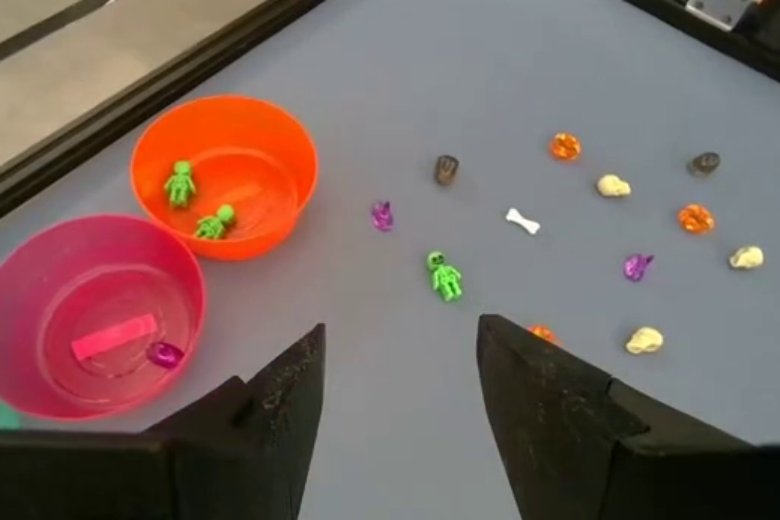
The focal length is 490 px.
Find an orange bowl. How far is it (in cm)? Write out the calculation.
Position in the image: (274, 145)
Opposite edges: (160, 115), (295, 226)
Apparent size = √((295 − 160)² + (226 − 115)²) = 175 px
Actual size ≈ 12.0 cm
Distance = focal length × actual size / apparent size = 490 × 12.0 / 175 = 33.6 cm
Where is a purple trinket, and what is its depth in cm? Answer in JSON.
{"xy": [166, 353], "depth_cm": 29.1}
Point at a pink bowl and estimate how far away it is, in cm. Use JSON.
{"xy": [26, 286], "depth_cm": 28.0}
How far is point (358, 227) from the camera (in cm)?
35.3
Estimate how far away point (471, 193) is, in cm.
37.9
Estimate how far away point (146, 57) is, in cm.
154.5
